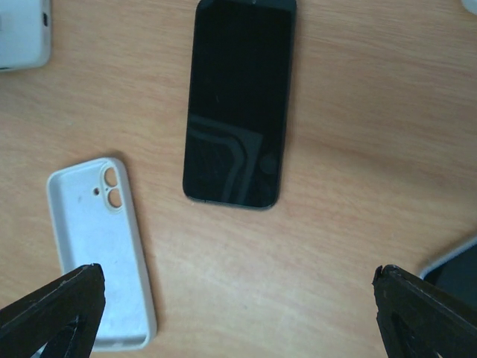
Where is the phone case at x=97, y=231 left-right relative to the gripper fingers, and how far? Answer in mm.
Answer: 117 mm left.
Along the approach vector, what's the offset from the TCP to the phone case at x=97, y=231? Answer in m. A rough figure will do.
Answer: Approx. 0.13 m.
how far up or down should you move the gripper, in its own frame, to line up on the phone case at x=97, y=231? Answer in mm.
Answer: 74 mm down.
